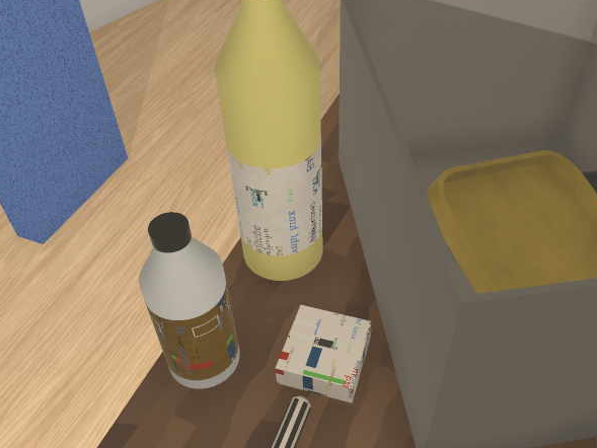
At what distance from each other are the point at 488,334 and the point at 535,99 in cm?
46.9

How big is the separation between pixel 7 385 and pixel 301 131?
4.526 ft

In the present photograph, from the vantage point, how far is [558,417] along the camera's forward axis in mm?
465

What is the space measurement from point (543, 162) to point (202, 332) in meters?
0.394

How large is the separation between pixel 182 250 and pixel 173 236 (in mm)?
18

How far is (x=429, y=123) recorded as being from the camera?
74.3cm

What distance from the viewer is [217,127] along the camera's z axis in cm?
231.0

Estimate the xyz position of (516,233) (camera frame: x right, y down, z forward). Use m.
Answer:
(0.202, 0.009, 0.549)

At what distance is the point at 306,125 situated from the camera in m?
0.511

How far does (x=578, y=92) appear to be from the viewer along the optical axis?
2.375ft

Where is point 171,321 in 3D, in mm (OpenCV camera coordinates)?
(-100, 77, 480)

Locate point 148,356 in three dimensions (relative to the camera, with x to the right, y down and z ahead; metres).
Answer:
(-0.396, 0.349, 1.607)

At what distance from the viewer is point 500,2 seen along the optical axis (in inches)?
25.16

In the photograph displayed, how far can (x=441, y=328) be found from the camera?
385 millimetres

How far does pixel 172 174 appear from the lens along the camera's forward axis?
2122 mm

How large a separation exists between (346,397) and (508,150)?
1.364ft

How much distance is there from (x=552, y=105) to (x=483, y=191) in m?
0.262

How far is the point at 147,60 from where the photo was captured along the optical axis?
2.676 m
